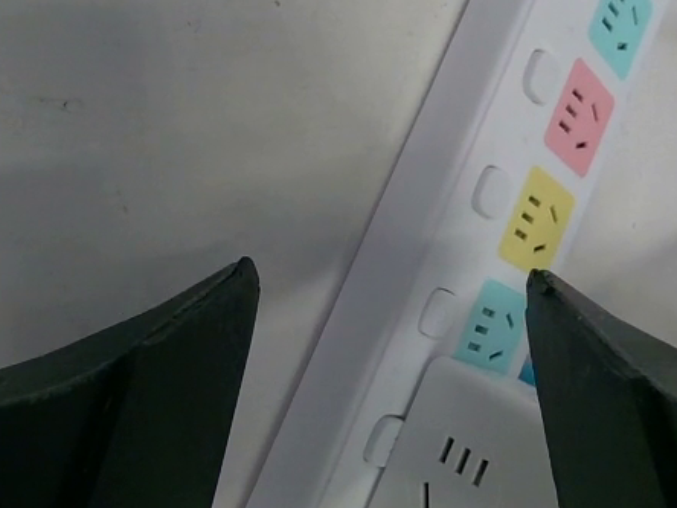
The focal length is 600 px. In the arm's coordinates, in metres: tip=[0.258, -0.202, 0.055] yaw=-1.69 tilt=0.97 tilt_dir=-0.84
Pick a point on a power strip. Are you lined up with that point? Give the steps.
Power strip: at (488, 189)
Where the gripper would land if it went straight down: (294, 243)
Error right in the image ≈ 0.050 m
Error up in the image ≈ 0.015 m
Image right, in the arm's axes = (cos(yaw), sin(yaw)) = (cos(-1.69), sin(-1.69)) = (-0.119, -0.993)
Image up, in the arm's axes = (-sin(yaw), cos(yaw)) = (0.993, -0.119)
Move = error right * image right + error up * image up = 0.050 * (-0.119, -0.993) + 0.015 * (0.993, -0.119) = (0.009, -0.051) m
Goal = tip + move = (0.258, -0.202) + (0.009, -0.051) = (0.267, -0.253) m
Length of the move = sqrt(0.009^2 + (-0.051)^2) = 0.052 m
Lined up (within 0.02 m)? 0.052 >= 0.02, so no
